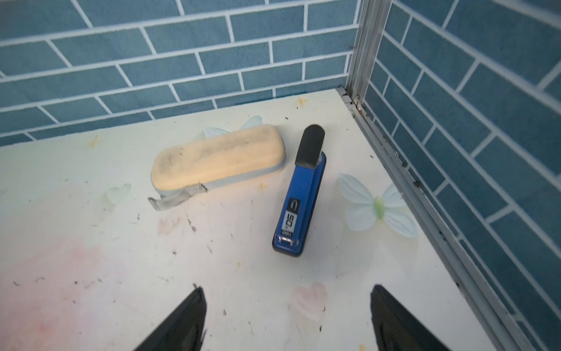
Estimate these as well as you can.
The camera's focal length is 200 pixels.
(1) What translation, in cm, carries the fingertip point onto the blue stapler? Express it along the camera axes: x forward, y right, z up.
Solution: (13.6, 2.3, 3.3)
